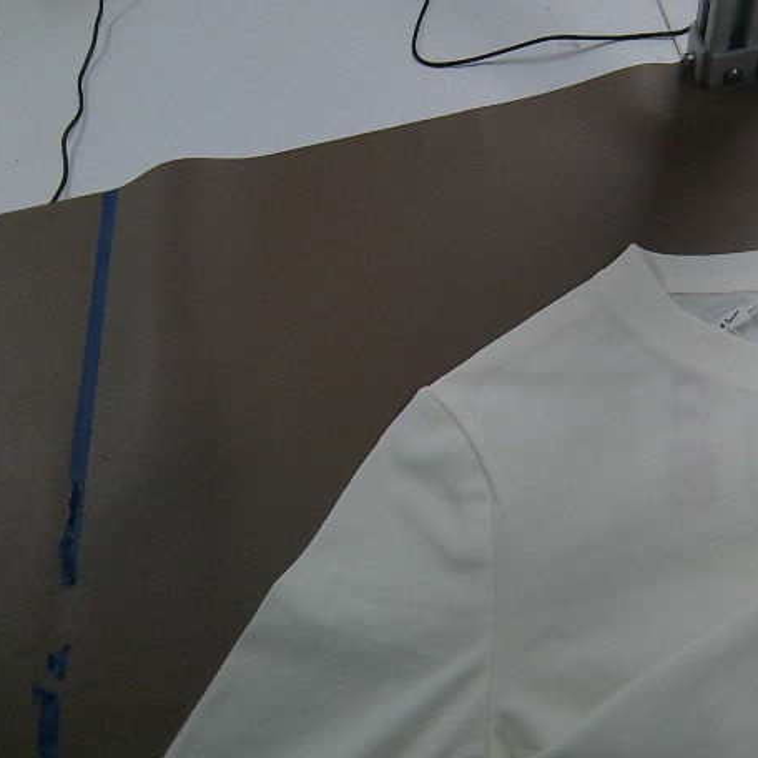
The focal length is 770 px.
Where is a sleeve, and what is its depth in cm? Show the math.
Pixel: (349, 690)
Endpoints: (274, 587), (484, 721)
Size in the image = √((484 − 274)² + (721 − 587)²) = 249 px
True size ≈ 11.0 cm
Distance = focal length × true size ÷ size in the image = 770 × 11.0 ÷ 249 = 34.0 cm
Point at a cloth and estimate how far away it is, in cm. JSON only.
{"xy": [649, 556], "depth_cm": 32.9}
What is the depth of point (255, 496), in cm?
37.3
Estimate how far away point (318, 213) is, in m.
0.453
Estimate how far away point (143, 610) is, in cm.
35.5
